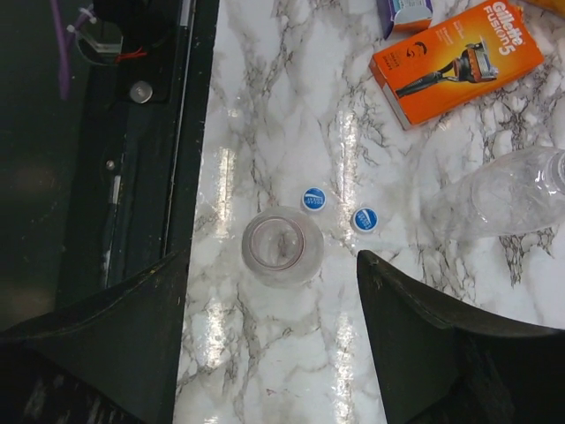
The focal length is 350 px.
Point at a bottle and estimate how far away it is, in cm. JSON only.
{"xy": [515, 194], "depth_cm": 24.8}
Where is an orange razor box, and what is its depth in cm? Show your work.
Location: (457, 61)
Edge pixels: (385, 94), (525, 29)
Size in pixels = sqrt((525 - 385)^2 + (94 - 29)^2) = 154 px
Real size ≈ 18.1 cm
Distance from the camera = focal length * real size / size in pixels = 350 * 18.1 / 154 = 41.1 cm
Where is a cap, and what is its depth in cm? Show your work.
Location: (364, 220)
Edge pixels: (353, 214), (376, 226)
Size in pixels = sqrt((376 - 353)^2 + (226 - 214)^2) = 26 px
Real size ≈ 2.9 cm
Distance from the camera = focal length * real size / size in pixels = 350 * 2.9 / 26 = 39.0 cm
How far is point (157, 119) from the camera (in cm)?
44.4
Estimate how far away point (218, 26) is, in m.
0.457
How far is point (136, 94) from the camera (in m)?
0.441
